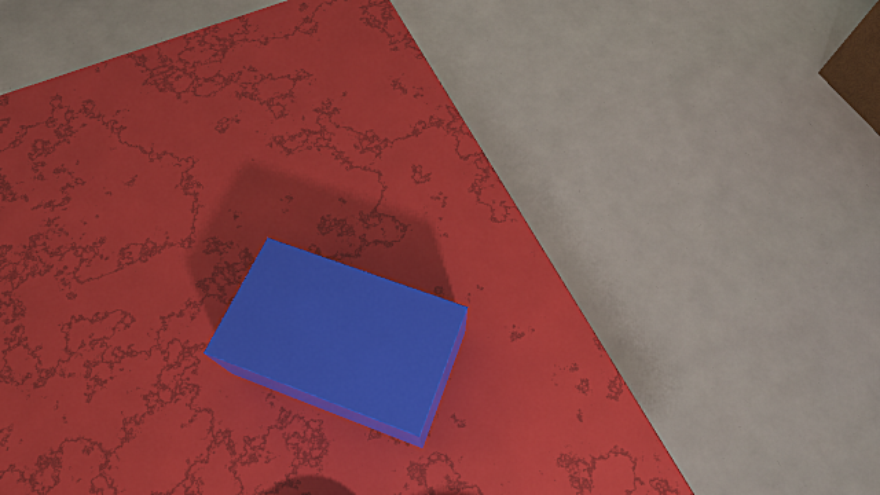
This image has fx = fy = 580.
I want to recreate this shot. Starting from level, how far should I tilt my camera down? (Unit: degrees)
Around 65°.
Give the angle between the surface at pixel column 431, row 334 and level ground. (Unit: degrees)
Around 0°.
